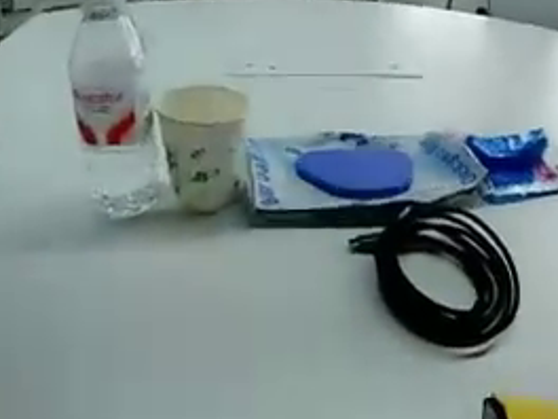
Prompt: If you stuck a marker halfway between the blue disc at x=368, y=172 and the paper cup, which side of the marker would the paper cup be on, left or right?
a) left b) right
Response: a

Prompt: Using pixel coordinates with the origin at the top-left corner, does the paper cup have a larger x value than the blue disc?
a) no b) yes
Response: a

